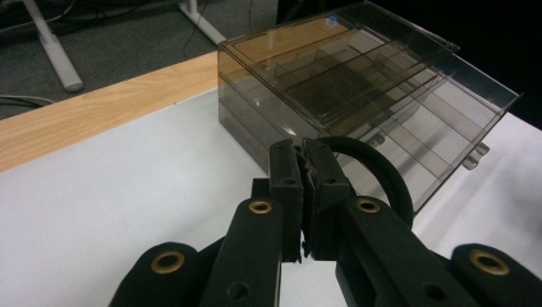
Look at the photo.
- closer one (the spot at column 162, row 35, the spot at column 313, row 246): spot at column 313, row 246
- range the spot at column 394, row 197 to the spot at column 343, row 251 (inches): 1.3
- the spot at column 276, row 227 camera range (inches): 2.6
- the spot at column 394, row 197 observed depth (inches): 3.8
- the spot at column 110, row 55 distance from the spot at column 276, row 227 (inches): 63.3
- further back: the spot at column 343, row 251 or the spot at column 110, row 55: spot at column 110, row 55
